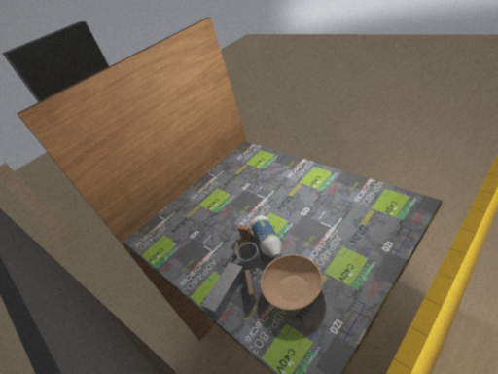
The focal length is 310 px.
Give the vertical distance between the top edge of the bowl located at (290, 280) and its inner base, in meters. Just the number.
0.044
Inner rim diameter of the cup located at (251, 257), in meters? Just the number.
0.065
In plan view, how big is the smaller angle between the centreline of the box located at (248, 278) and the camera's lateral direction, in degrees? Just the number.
81
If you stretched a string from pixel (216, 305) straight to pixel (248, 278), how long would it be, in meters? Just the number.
0.123
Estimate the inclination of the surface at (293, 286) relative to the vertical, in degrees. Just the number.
90
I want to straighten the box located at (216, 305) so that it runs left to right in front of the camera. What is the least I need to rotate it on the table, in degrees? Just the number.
60
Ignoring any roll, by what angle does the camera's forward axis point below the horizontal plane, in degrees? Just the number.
40
